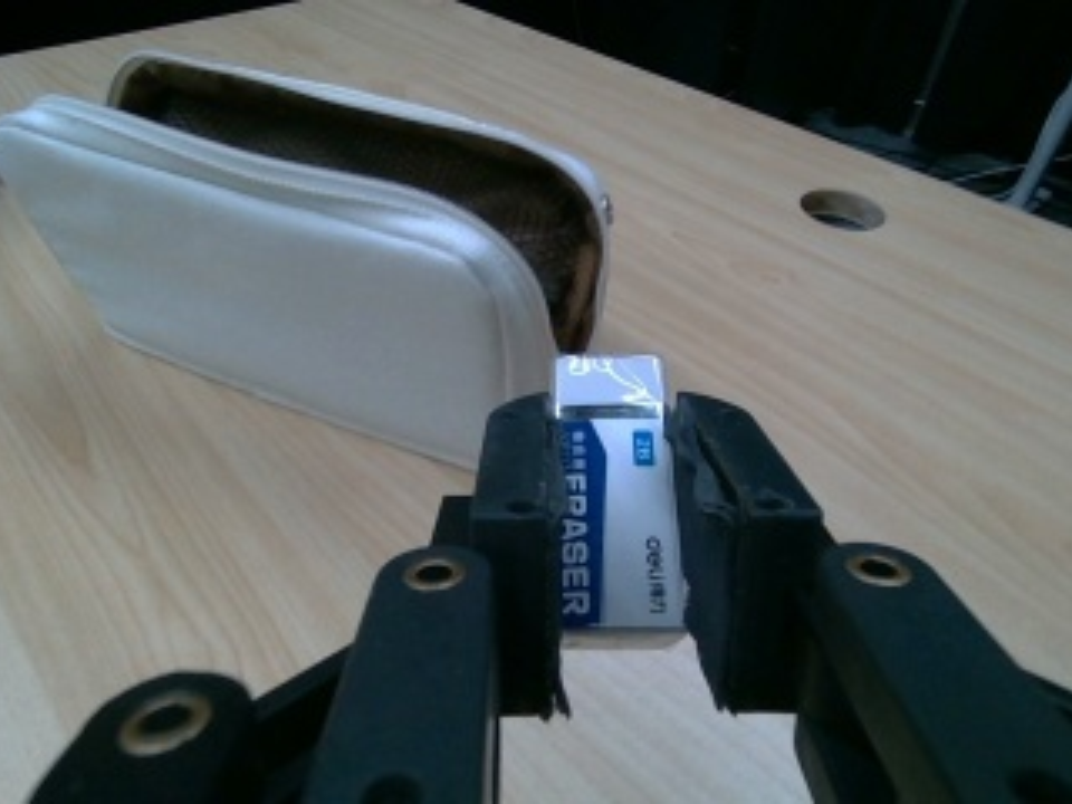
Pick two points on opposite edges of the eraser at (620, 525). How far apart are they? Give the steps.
Real size ≈ 3.4 cm
Opposite edges: (613, 357), (625, 629)
Size in the image = sqrt((625 - 613)^2 + (629 - 357)^2) = 272 px
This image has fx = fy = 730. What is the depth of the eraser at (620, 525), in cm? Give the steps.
Depth = focal length * real size / size in the image = 730 * 3.4 / 272 = 9.1 cm
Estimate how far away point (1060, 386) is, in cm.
31.9
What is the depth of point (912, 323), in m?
0.348
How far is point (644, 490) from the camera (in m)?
0.088
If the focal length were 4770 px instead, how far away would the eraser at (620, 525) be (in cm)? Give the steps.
Depth = focal length * real size / size in the image = 4770 * 3.4 / 272 = 59.6 cm
